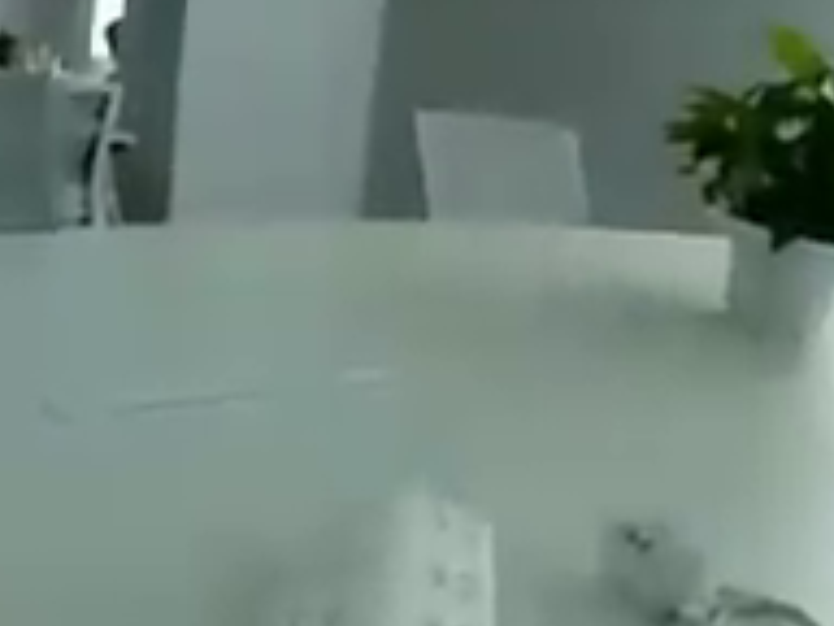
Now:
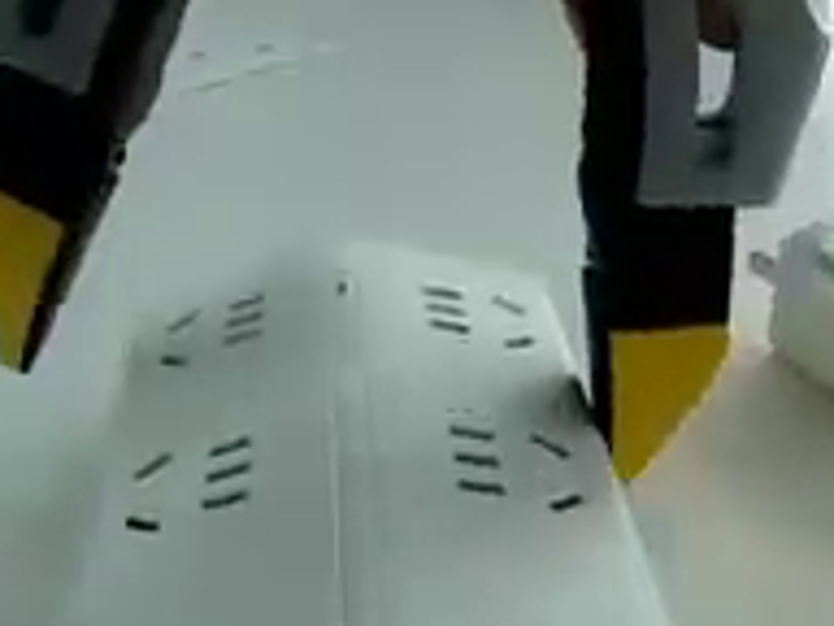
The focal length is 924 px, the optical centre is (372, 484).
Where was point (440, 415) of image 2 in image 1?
[435, 560]
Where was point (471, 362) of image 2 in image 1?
[453, 546]
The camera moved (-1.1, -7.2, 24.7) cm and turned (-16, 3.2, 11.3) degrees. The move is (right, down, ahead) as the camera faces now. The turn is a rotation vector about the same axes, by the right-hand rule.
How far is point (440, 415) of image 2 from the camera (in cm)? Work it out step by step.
In image 1: (435, 560)
Lens distortion: small
With the camera's turn undone = (435, 560) rotated by (16, -3.2, -11.3) degrees = (372, 292)
Parallax in y = 292 - 415 = -123 px
Pixels from centre = 292 - 484 = -192 px
Depth = (focal length × move down - pixels from centre × move ahead) / parallax = (924 × (-7.2) - (-192) × 24.7) / (-123) = (-6652.8 - (-4742.4)) / (-123) = -1910.4 / (-123) = 15.5 cm
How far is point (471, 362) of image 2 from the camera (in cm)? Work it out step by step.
In image 1: (453, 546)
Lens distortion: small
With the camera's turn undone = (453, 546) rotated by (16, -3.2, -11.3) degrees = (387, 274)
Parallax in y = 274 - 362 = -88 px
Pixels from centre = 274 - 484 = -210 px
Depth = (focal length × move down - pixels from centre × move ahead) / parallax = (924 × (-7.2) - (-210) × 24.7) / (-88) = (-6652.8 - (-5187)) / (-88) = -1465.8 / (-88) = 16.7 cm
